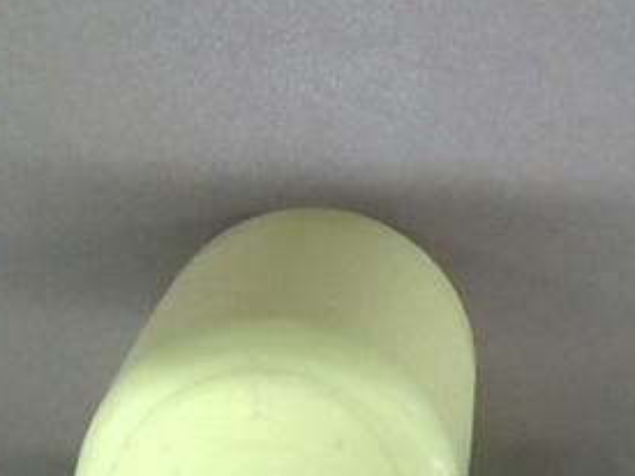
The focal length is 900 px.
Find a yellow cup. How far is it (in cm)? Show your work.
Pixel: (273, 463)
Endpoints: (90, 428), (467, 472)
Apparent size = sqrt((467 - 90)**2 + (472 - 428)**2) = 380 px
Actual size ~ 5.4 cm
Distance = focal length * actual size / apparent size = 900 * 5.4 / 380 = 12.8 cm
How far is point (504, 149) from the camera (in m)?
0.20
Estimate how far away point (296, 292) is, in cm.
13.9
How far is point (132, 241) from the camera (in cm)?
20.5
